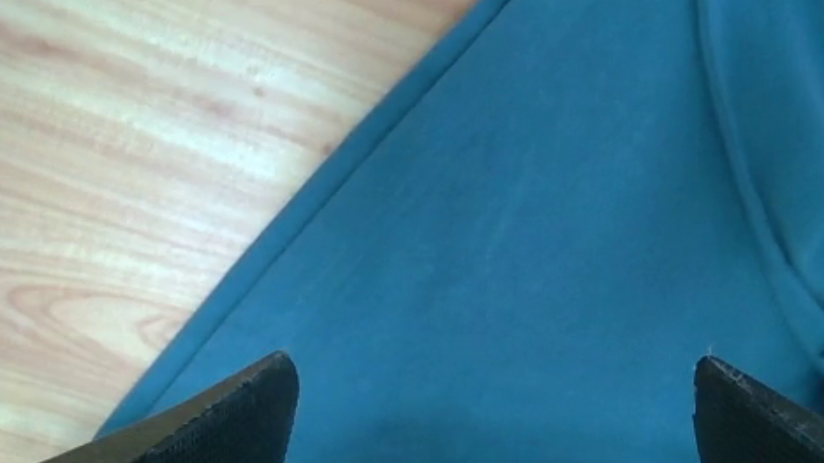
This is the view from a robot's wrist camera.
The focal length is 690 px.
gripper pushed 6 centimeters where it points... still short of the cloth seen at x=620, y=183? Yes.
Is the gripper more to the left than the cloth seen at x=620, y=183 is? Yes.
